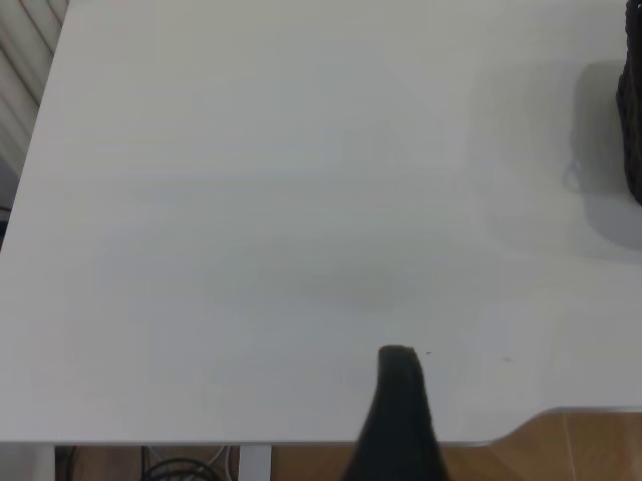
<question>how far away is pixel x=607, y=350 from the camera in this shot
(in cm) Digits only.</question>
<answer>48.1</answer>
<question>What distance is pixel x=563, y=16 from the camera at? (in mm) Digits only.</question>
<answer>633</answer>
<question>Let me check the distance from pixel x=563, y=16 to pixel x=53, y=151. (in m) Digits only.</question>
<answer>0.520</answer>
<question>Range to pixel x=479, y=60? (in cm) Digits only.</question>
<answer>61.2</answer>
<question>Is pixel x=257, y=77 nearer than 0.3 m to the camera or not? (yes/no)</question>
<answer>No</answer>
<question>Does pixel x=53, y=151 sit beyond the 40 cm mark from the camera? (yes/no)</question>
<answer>Yes</answer>
